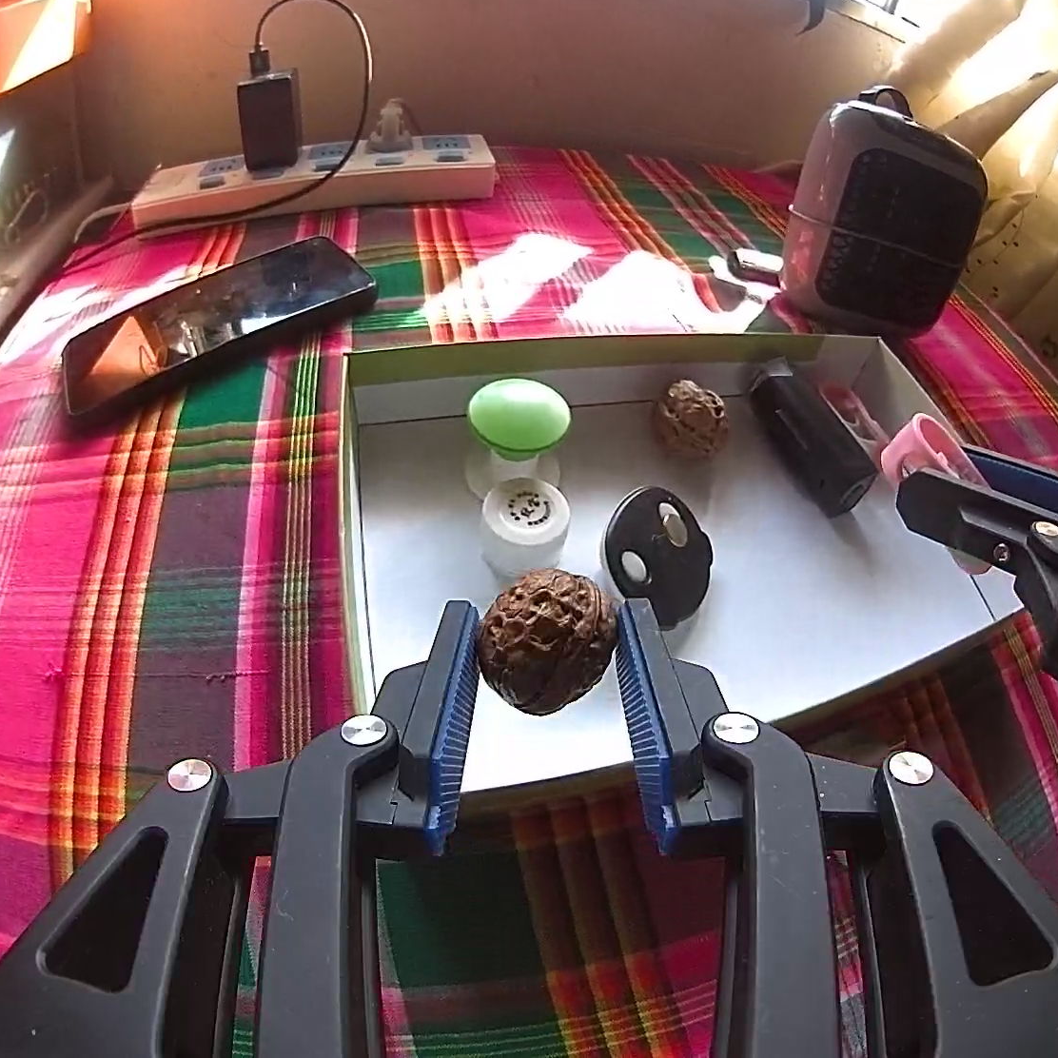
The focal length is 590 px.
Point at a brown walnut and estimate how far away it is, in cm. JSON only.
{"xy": [543, 652], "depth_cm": 10.5}
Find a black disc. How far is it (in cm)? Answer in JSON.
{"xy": [657, 555], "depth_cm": 16.7}
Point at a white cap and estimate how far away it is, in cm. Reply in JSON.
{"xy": [524, 521], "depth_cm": 17.2}
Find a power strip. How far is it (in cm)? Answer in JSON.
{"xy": [402, 183], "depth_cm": 34.0}
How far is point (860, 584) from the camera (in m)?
0.193
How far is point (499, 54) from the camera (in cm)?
41.4
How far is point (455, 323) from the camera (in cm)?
26.3
